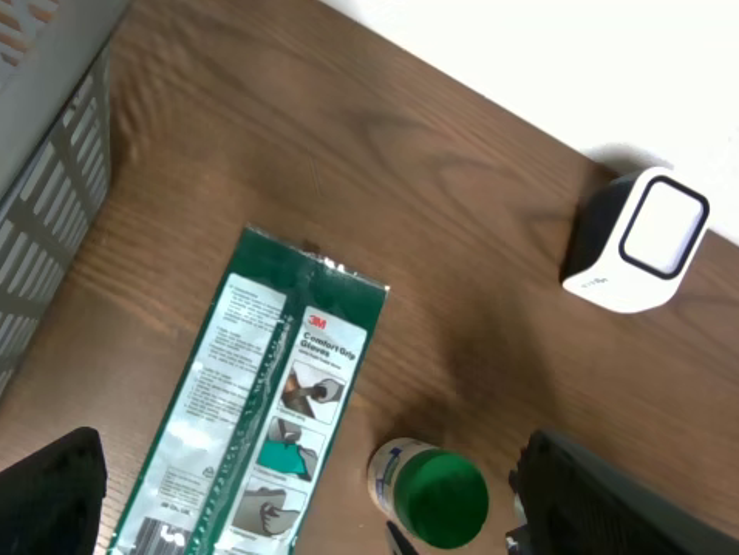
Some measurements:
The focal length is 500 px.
**Question:** Determine whether the small green-lidded jar at 425,480 is within 20 centimetres of the end-effector fingertips.
[A] No
[B] Yes
**Answer:** A

**Question:** Find: distance between gripper tips and the green packet at 240,449.
[A] 16.0 centimetres
[B] 32.0 centimetres
[C] 8.0 centimetres
[D] 64.3 centimetres
**Answer:** B

